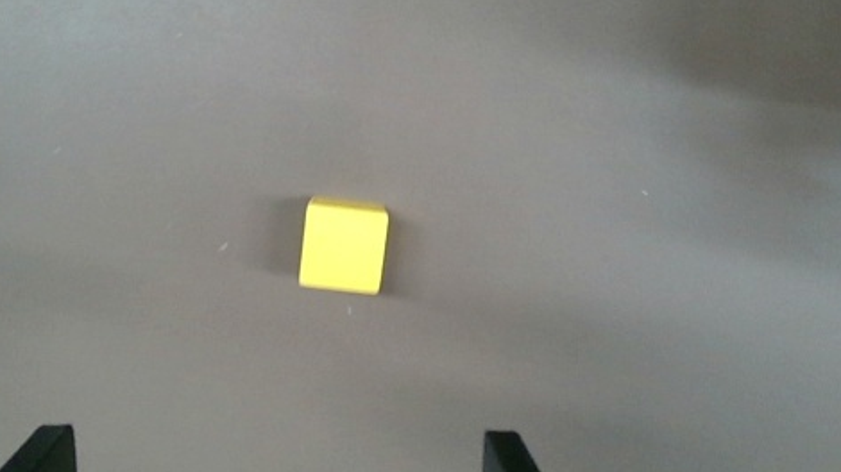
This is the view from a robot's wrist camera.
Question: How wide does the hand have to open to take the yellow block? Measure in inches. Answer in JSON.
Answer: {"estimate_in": 1.9}

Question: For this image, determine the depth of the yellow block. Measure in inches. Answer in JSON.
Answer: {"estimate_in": 16.7}

